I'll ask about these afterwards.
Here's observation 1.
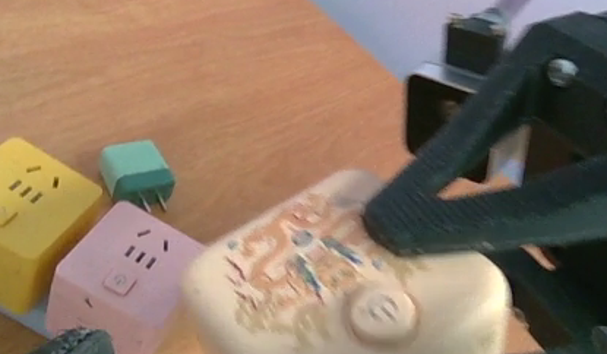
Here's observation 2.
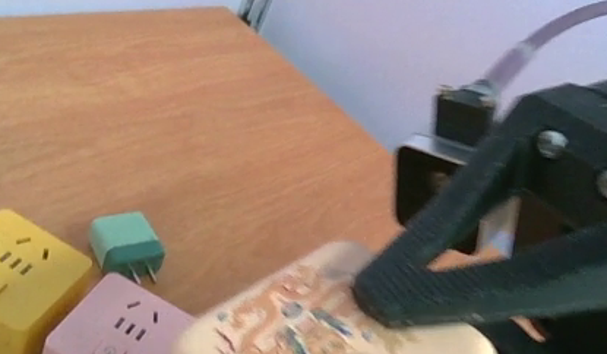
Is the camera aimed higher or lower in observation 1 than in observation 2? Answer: lower
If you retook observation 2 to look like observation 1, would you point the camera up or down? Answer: down
